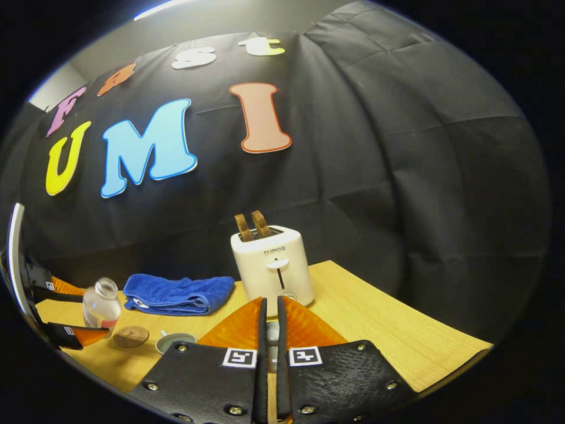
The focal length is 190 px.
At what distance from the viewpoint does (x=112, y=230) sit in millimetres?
396

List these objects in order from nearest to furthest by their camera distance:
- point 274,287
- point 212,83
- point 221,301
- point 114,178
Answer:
point 274,287, point 221,301, point 114,178, point 212,83

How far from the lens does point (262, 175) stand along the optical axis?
52.7cm

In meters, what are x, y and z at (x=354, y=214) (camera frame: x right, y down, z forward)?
(0.214, 0.008, 0.526)

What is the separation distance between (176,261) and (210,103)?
0.564 m

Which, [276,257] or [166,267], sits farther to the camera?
[166,267]

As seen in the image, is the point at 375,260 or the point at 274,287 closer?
the point at 274,287

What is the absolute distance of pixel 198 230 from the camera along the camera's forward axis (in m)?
0.479

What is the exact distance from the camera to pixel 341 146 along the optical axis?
0.527 metres

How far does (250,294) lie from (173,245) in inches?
12.38

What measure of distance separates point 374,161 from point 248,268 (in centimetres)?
45.5

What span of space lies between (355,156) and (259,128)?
30.6cm

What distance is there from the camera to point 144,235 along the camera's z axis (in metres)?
0.432

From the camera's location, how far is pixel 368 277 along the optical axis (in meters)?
0.505

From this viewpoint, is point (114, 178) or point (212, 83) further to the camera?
point (212, 83)

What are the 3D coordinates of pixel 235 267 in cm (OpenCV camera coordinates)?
(-13.6, 18.1, 50.9)

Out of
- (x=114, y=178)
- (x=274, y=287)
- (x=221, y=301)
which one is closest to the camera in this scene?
(x=274, y=287)

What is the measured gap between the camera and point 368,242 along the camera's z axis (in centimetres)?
50.7

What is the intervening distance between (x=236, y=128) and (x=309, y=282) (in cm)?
50.3

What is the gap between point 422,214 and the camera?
0.364m

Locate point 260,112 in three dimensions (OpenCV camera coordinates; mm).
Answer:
(-65, -365, 521)

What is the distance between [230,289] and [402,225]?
0.483 m

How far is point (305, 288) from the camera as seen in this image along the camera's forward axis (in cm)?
29.5
